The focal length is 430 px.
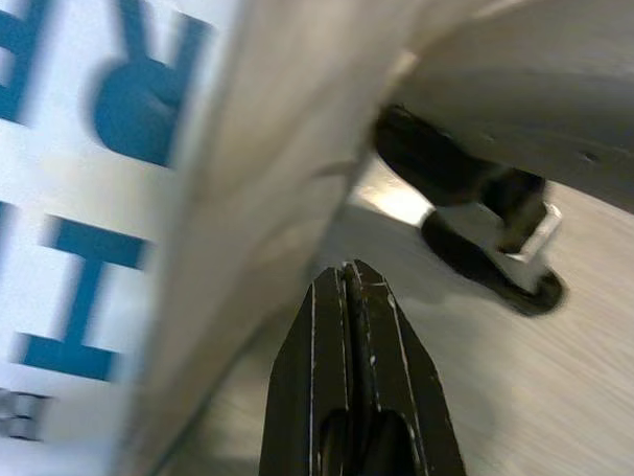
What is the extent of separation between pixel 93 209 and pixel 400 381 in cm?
8.1

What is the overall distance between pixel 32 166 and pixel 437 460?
10.4 cm

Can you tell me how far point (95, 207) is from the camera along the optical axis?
0.10 metres

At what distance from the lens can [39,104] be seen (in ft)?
0.32

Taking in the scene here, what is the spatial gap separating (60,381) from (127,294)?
29 millimetres

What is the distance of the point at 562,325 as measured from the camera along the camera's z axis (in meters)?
0.53

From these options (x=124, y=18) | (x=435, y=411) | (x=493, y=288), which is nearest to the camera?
(x=435, y=411)

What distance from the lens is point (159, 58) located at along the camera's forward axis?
0.10 m

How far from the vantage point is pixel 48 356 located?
0.11 m

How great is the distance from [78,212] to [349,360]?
0.07 metres

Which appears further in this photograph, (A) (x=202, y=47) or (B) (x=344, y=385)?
(A) (x=202, y=47)

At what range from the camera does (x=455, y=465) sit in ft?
0.20

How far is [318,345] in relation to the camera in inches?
2.94

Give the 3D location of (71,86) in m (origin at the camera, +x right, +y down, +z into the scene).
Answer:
(-0.056, -0.035, 0.098)

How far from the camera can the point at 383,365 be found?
0.232ft

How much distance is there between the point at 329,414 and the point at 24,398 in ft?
0.32

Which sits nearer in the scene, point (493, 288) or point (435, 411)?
point (435, 411)

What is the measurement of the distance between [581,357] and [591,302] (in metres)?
0.07

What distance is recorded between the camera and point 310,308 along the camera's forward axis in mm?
82

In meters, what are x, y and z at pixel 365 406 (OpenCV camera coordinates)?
(0.008, 0.027, 0.068)

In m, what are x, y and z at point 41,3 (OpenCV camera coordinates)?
(-0.060, -0.051, 0.092)

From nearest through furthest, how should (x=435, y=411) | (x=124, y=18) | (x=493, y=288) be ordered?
(x=435, y=411)
(x=124, y=18)
(x=493, y=288)

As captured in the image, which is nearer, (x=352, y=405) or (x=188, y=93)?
(x=352, y=405)
